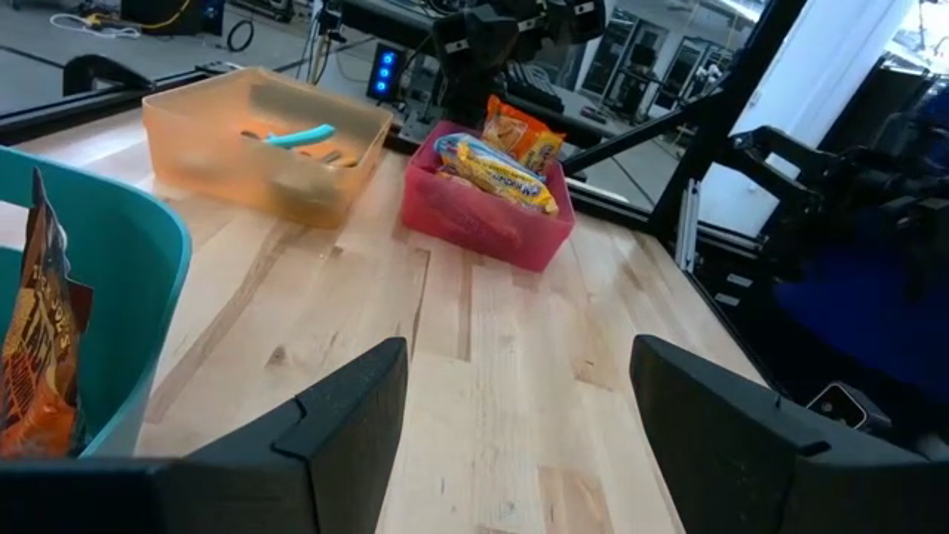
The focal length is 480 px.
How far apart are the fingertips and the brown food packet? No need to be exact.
Straight-line range from the fingertips to the brown food packet: 6 in.
